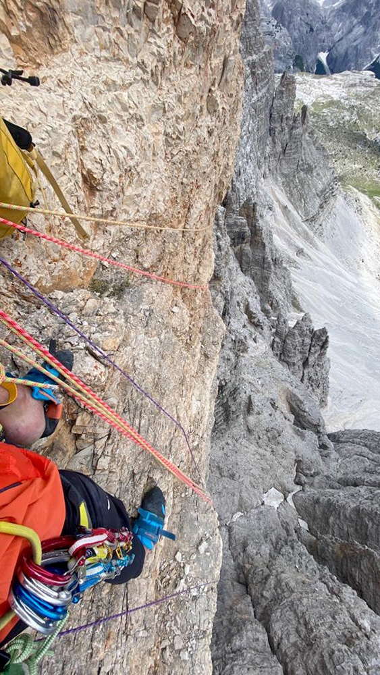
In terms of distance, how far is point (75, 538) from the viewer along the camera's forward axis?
2.24m

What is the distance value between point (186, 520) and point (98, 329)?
2.87 m

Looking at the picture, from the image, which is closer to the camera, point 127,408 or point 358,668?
point 127,408

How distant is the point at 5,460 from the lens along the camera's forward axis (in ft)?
6.65

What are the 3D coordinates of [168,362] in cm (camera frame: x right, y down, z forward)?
(-31, 35, 489)

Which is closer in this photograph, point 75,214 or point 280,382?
point 75,214

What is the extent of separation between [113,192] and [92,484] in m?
3.10

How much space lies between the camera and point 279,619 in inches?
235

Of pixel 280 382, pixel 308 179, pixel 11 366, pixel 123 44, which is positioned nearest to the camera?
pixel 11 366

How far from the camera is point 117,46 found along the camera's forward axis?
152 inches

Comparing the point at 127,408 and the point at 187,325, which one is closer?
the point at 127,408

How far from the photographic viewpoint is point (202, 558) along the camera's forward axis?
14.3 ft

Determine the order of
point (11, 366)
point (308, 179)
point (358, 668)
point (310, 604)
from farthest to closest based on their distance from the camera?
point (308, 179) → point (310, 604) → point (358, 668) → point (11, 366)

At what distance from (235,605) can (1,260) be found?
7404 millimetres

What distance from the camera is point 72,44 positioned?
11.5ft

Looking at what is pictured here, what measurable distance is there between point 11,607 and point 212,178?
6.39m

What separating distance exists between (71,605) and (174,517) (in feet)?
5.50

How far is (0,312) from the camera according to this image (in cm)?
290

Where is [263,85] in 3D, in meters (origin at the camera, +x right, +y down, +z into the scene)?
(7.52, -25.78, 35.25)

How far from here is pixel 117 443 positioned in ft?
12.3

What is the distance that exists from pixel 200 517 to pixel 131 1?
6275mm

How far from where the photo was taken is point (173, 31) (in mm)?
4391

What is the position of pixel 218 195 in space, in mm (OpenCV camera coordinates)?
(598, -2998, 7273)
